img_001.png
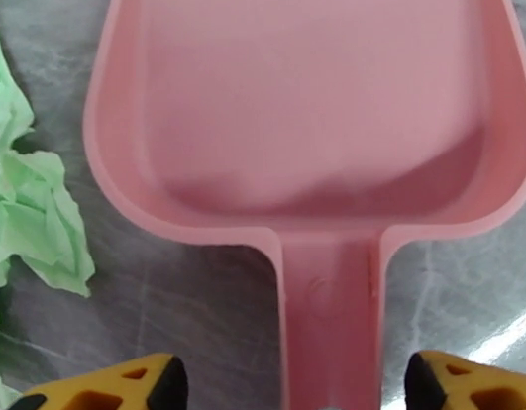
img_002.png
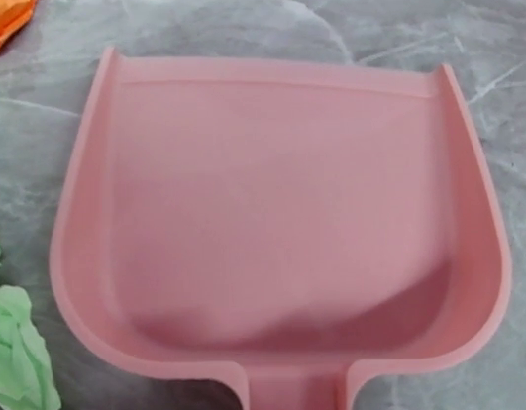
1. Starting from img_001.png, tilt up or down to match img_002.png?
Up
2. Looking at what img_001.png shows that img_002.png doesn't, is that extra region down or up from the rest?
Down
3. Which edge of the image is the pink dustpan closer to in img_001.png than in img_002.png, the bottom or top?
Top
